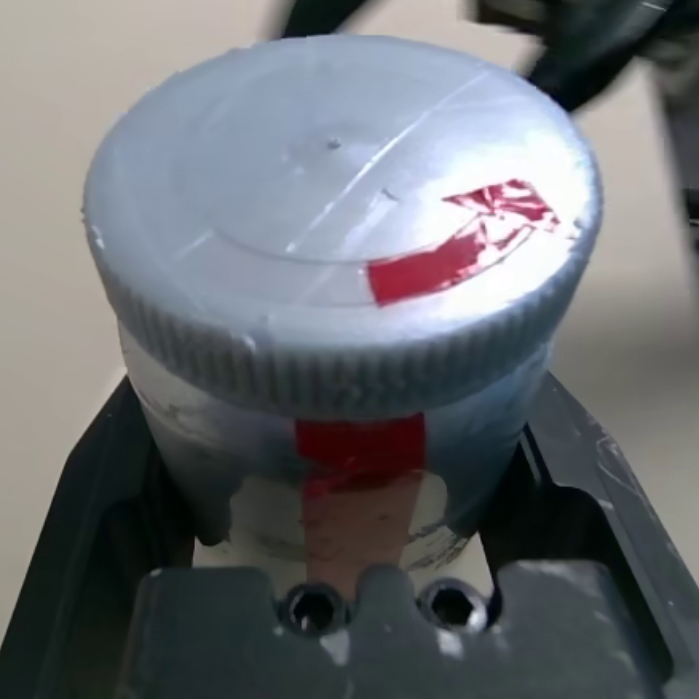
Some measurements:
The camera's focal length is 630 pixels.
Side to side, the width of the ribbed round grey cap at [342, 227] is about 2.0 in.
